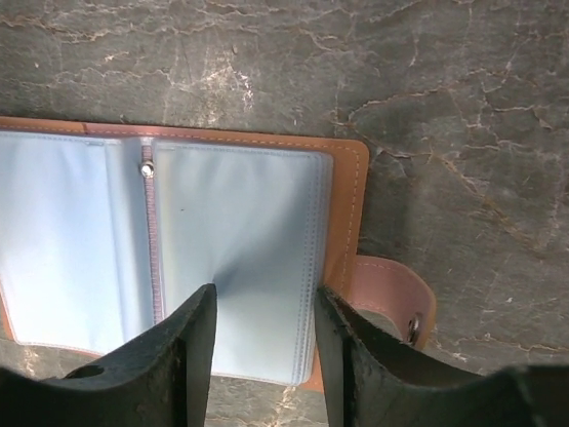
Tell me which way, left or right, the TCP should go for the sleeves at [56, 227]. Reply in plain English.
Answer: For alignment with the sleeves at [56, 227], the direction of travel is left.
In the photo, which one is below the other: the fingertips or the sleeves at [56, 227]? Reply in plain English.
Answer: In the photo, the fingertips are below the sleeves at [56, 227].
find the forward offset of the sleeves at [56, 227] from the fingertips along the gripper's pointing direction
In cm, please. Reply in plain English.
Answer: Counting only the direction the gripper points, the sleeves at [56, 227] is ahead of the jaw tips by 2.5 cm.
